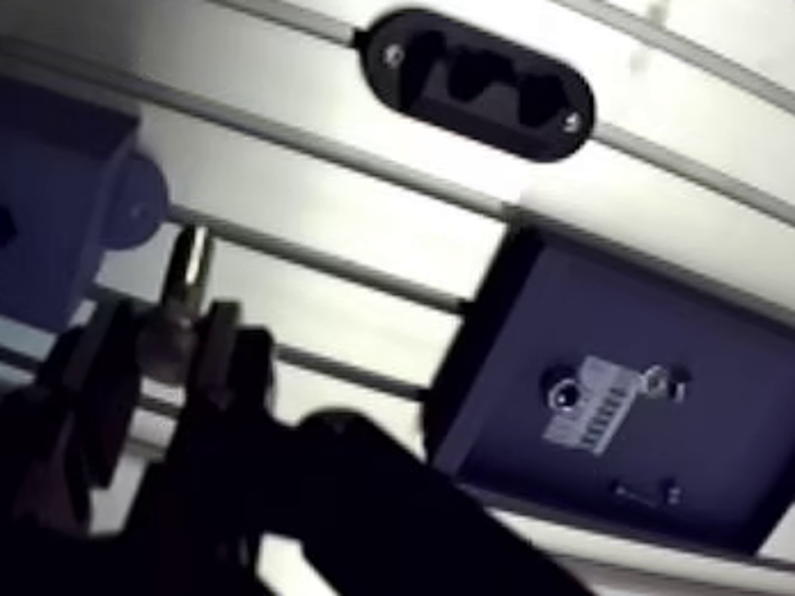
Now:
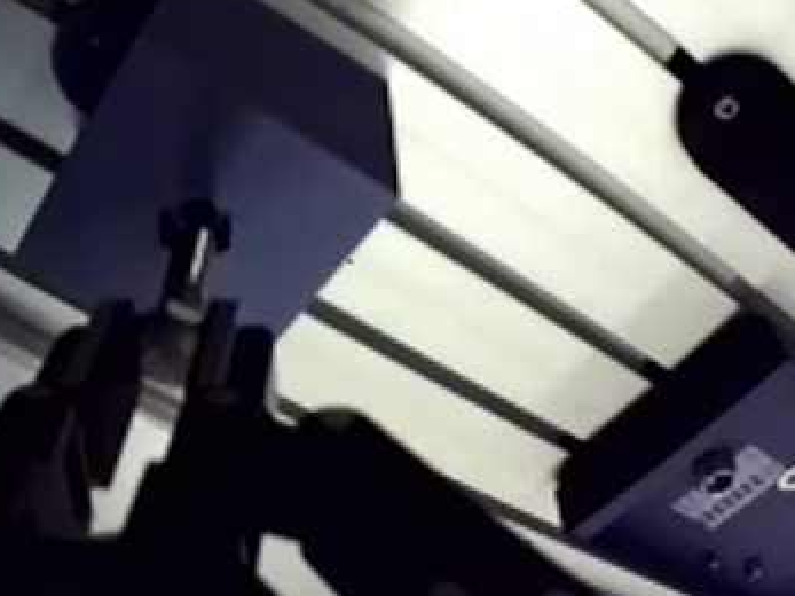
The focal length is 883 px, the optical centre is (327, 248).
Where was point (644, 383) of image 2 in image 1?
[458, 320]
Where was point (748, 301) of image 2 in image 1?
[518, 221]
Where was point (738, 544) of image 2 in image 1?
[636, 464]
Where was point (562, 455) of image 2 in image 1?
[417, 406]
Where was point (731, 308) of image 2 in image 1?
[502, 230]
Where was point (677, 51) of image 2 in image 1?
[354, 32]
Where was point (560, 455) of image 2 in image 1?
[416, 406]
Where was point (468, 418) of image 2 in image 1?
[320, 387]
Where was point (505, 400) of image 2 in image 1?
[350, 366]
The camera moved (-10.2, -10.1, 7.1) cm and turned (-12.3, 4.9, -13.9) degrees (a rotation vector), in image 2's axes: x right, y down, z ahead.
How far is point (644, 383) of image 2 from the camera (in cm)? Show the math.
Same point in image 1: (458, 320)
Lens distortion: too large to triangulate
Estimated depth ≈ 34.4 cm
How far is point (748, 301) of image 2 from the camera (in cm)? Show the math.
Same point in image 1: (518, 221)
Lens distortion: too large to triangulate
Estimated depth ≈ 32.7 cm
